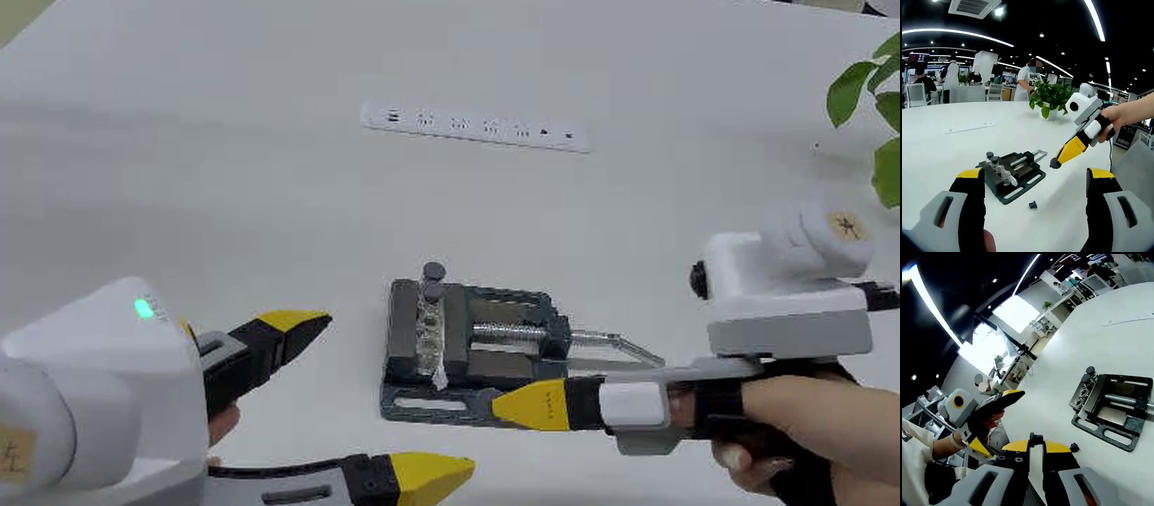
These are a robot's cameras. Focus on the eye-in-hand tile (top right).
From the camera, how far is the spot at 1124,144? 223.5 centimetres
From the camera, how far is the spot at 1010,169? 24.7 centimetres
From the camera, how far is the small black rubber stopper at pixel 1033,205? 19.0 centimetres
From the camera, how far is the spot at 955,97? 110.3 centimetres
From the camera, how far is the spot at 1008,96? 407.1 centimetres
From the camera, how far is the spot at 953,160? 27.4 centimetres
